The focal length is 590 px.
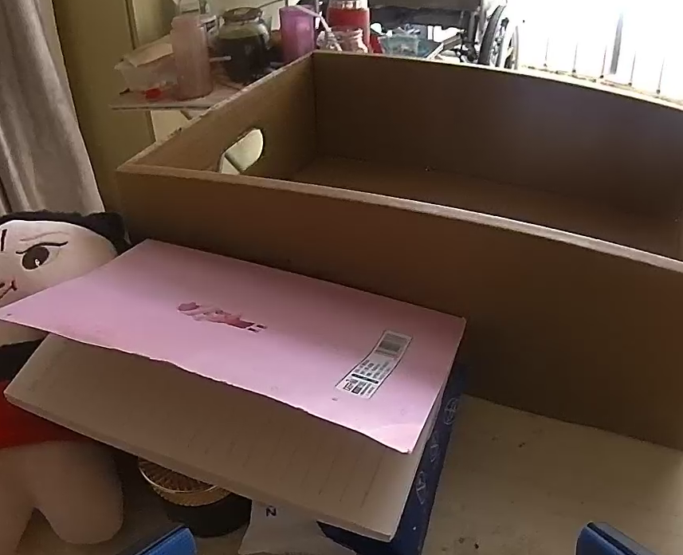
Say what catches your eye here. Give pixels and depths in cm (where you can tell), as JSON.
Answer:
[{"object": "open cardboard box", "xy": [472, 289], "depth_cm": 28.8}, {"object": "blue packet", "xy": [424, 488]}, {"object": "notebook", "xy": [265, 432], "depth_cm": 22.8}]

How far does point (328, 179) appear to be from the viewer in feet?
1.810

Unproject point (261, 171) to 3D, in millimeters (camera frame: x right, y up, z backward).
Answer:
(-69, 93, -512)

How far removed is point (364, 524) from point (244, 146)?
38.2 centimetres

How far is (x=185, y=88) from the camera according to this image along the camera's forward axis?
41.94 inches

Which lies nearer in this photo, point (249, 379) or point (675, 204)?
point (249, 379)

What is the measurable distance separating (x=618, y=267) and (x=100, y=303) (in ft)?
0.770

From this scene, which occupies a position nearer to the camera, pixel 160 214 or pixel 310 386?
pixel 310 386

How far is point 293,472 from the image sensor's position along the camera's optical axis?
0.214 meters

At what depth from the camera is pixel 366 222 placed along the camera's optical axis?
293mm

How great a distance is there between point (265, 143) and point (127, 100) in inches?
29.94

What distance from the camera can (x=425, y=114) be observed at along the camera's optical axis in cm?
52.7

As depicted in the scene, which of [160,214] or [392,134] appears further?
[392,134]

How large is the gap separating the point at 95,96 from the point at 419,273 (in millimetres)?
1334

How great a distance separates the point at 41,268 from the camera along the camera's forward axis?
0.967ft

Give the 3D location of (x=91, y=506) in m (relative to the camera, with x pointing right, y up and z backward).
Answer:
(-0.121, -0.103, -0.251)

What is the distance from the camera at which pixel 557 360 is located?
0.950 feet

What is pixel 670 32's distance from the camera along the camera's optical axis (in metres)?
1.902
